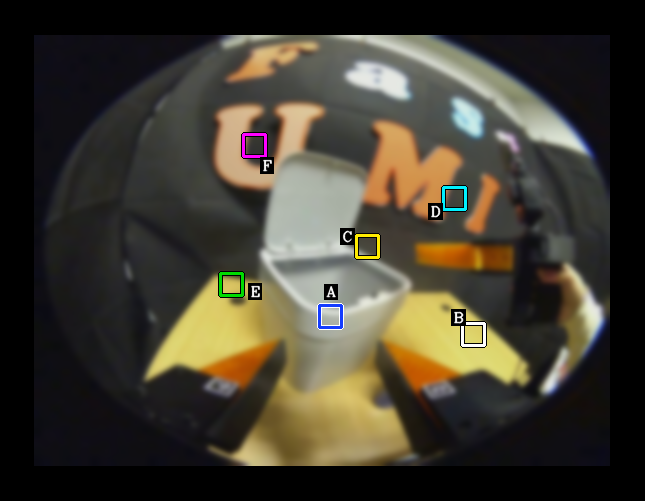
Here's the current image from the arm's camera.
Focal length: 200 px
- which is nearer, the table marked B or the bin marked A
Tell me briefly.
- The bin is in front.
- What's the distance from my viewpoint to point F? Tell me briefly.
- 0.480 metres.
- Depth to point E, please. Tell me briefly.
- Looks like 0.738 metres.
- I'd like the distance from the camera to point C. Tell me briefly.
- It's roughly 0.691 metres from the lens.
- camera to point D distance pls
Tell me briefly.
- The depth is 0.615 metres.
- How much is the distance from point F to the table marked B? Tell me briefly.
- Best guess: 1.127 metres.
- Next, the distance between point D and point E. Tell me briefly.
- Close to 1.009 metres.
